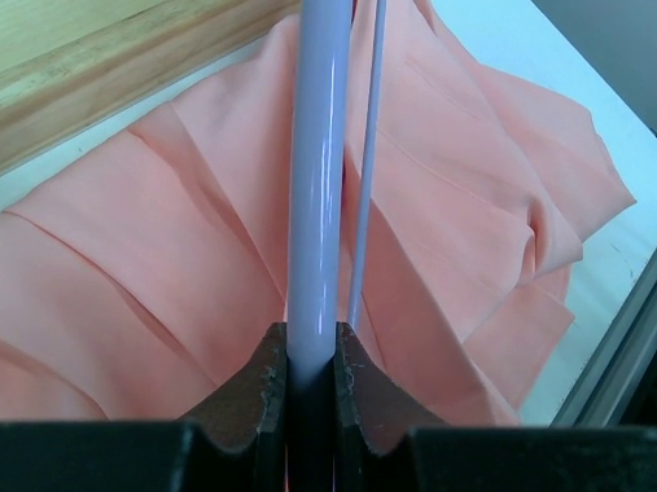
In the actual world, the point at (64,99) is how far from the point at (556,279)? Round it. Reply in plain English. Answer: From the point at (64,99) to the point at (556,279) it is 33 cm.
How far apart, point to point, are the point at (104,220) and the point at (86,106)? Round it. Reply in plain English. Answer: The direct distance between the point at (104,220) and the point at (86,106) works out to 7 cm.
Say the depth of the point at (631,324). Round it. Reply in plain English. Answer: From the viewpoint of this photo, the point at (631,324) is 40 cm away.
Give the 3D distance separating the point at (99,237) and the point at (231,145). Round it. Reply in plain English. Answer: Measured point to point, the point at (99,237) and the point at (231,145) are 9 cm apart.
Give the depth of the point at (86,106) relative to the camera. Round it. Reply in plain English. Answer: The point at (86,106) has a depth from the camera of 27 cm.
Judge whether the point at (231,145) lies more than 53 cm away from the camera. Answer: No
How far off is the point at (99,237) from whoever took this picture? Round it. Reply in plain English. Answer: From the viewpoint of this photo, the point at (99,237) is 25 cm away.
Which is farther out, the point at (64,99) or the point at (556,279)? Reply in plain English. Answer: Of the point at (64,99) and the point at (556,279), the one sitting further away is the point at (556,279).
